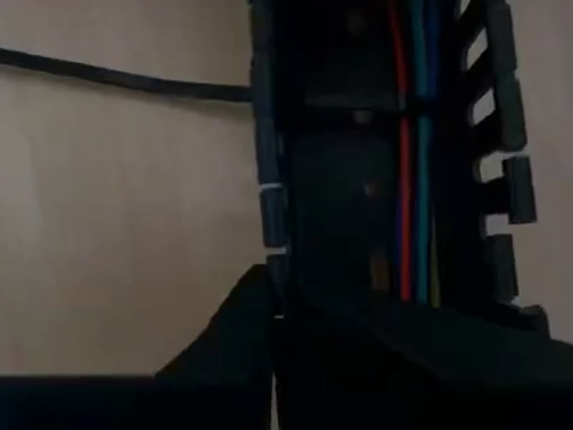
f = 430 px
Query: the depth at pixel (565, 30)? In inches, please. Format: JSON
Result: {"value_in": 5.5}
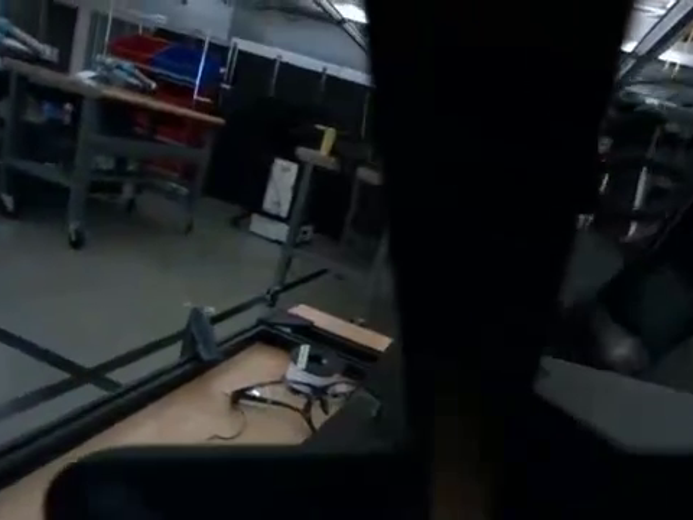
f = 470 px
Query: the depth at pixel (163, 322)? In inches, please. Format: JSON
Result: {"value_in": 94.4}
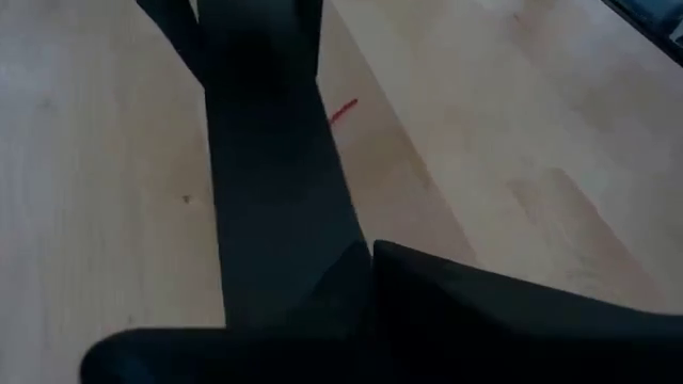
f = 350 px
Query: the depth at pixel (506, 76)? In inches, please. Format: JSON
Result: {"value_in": 10.4}
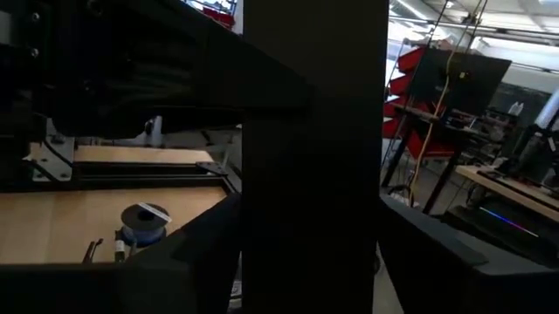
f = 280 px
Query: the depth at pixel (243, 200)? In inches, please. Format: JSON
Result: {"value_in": 4.0}
